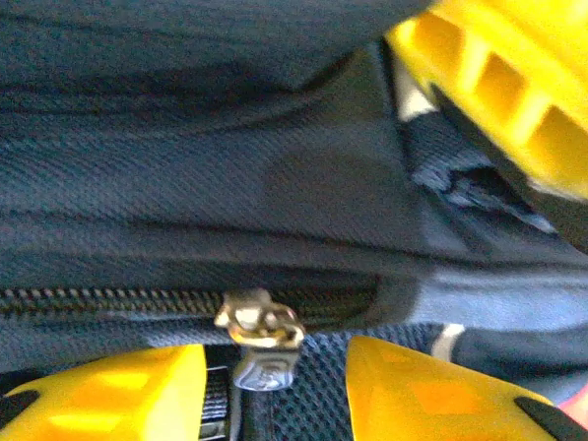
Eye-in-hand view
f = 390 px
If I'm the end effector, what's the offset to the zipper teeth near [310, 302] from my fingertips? 0.8 centimeters to the right, 1.7 centimeters up and 0.0 centimeters back, relative to the hand.
